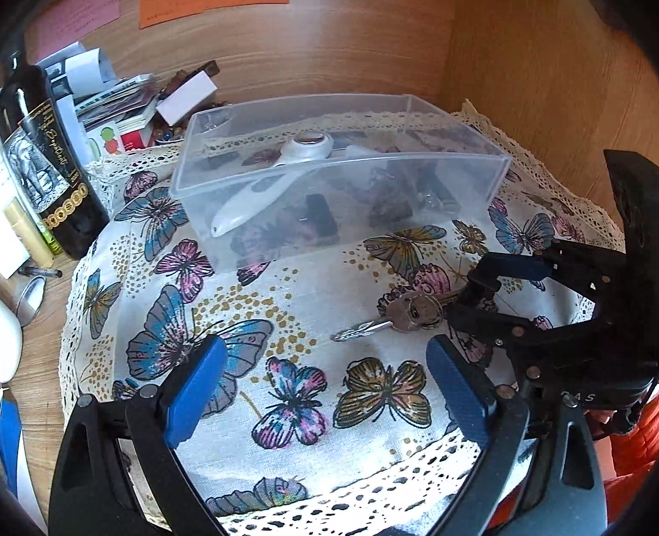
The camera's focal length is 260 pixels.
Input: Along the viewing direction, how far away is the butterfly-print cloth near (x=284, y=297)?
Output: 161 mm.
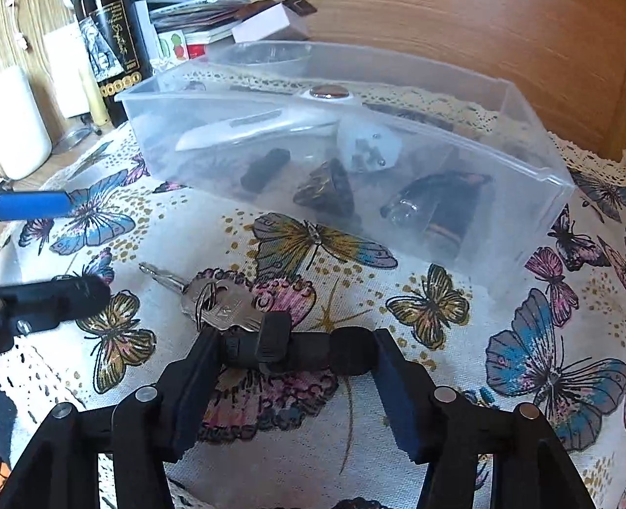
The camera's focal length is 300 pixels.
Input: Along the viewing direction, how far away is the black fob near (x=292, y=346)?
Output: 105 mm.
